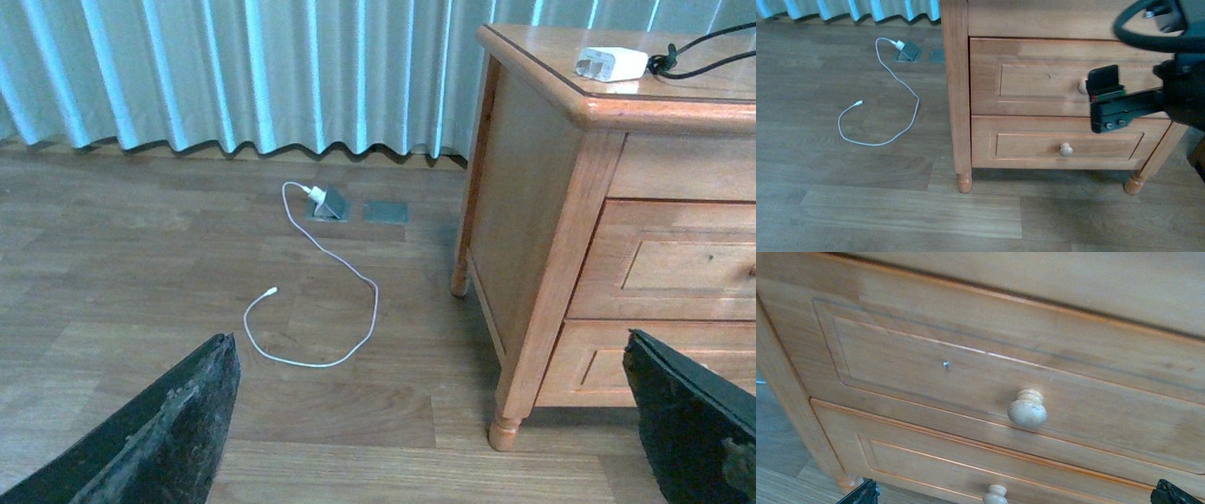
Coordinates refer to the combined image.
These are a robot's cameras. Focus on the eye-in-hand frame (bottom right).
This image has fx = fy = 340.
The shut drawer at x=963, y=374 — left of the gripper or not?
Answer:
Yes.
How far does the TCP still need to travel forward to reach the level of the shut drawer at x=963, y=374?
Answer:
~5.1 in.
